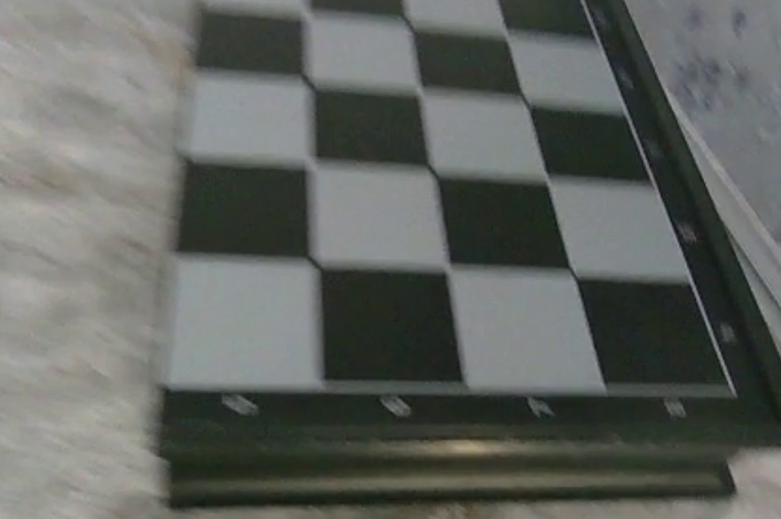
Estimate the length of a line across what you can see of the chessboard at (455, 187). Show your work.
Physical size ≈ 17.3 cm
Edges: (179, 187), (702, 187)
Size in pixels = 702 − 179 = 523 px
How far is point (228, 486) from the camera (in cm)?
20.2
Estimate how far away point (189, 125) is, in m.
0.233
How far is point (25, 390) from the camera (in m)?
0.218
